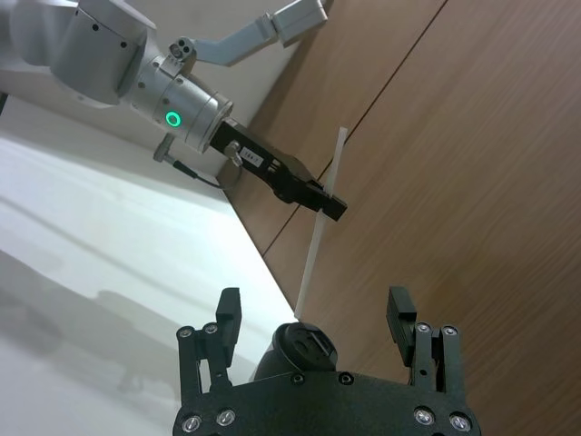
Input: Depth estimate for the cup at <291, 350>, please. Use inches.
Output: 15.8
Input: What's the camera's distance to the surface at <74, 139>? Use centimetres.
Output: 71.7
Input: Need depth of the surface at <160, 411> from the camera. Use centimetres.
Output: 36.2
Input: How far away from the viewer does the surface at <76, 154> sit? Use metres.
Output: 0.674
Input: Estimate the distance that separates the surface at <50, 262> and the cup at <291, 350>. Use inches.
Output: 12.4
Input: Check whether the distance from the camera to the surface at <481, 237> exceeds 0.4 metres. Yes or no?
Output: Yes
